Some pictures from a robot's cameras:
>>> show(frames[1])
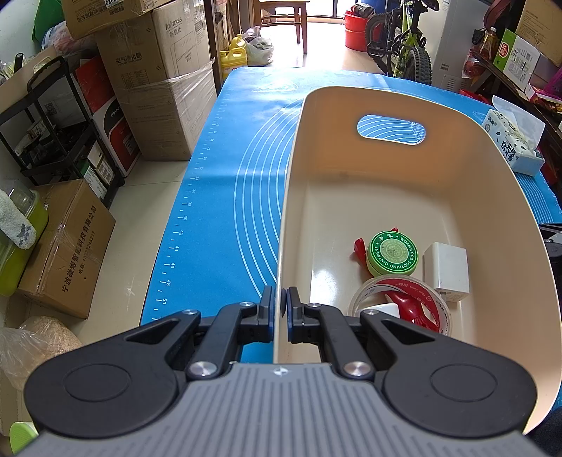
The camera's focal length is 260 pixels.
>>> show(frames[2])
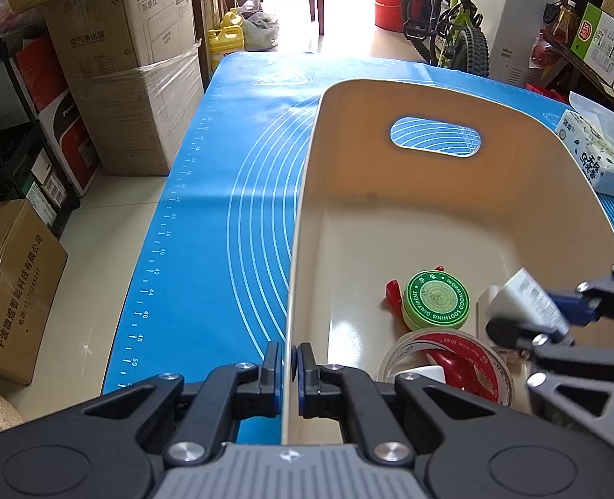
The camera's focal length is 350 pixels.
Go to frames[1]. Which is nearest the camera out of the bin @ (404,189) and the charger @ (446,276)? the charger
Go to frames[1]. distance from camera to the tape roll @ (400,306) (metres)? approx. 0.205m
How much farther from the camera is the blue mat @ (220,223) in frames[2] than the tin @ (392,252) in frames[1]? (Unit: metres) 0.079m
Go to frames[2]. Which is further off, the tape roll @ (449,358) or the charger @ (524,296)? the tape roll
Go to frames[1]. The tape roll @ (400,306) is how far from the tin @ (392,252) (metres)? approx. 0.048m
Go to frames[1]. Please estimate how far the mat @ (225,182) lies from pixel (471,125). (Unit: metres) approx. 0.295m
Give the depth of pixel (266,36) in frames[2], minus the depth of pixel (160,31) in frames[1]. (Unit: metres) 0.901m
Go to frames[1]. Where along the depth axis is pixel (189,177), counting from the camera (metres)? approx. 0.317m
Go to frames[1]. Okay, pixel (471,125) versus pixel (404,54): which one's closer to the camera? pixel (471,125)
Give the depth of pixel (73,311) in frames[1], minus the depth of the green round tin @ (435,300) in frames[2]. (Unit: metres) 0.347m
